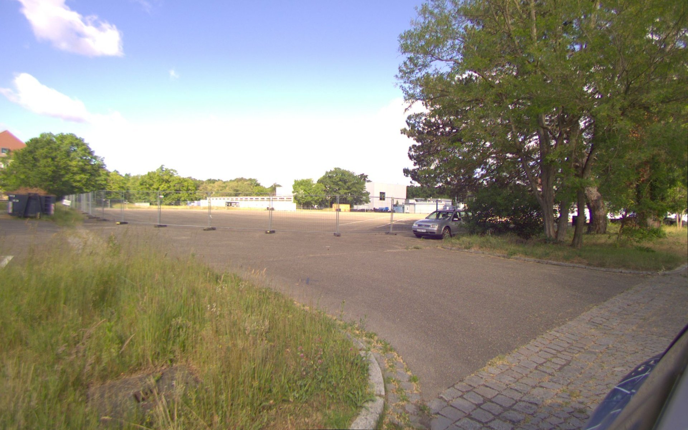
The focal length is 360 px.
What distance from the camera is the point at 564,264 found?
33.8ft

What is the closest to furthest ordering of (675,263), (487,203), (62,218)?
1. (675,263)
2. (487,203)
3. (62,218)

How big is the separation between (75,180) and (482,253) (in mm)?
90221

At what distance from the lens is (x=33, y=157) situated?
60.6 m

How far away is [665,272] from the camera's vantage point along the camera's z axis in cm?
958

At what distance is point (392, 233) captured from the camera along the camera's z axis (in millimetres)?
19257

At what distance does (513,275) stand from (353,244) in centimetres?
663

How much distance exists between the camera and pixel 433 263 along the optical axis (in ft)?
31.4

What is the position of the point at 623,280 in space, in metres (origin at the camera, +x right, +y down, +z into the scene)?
(6.60, 1.54, 8.28)

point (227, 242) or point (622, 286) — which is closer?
point (622, 286)

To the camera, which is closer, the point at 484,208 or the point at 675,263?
the point at 675,263

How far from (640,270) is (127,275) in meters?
12.1

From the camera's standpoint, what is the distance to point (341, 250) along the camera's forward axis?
39.4 ft

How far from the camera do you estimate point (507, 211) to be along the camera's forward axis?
1367 cm

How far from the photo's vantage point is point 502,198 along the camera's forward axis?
51.9 ft

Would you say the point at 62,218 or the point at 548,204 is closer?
the point at 548,204

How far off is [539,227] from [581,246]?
162 centimetres

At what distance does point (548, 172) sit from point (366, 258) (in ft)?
26.8

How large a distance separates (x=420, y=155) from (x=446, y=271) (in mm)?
13953

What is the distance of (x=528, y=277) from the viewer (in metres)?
8.09

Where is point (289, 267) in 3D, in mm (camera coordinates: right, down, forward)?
(-1195, 1298, 8477)

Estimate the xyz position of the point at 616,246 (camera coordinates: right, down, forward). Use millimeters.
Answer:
(10352, 1293, 13290)

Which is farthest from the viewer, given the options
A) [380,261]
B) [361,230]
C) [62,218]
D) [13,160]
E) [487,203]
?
[13,160]
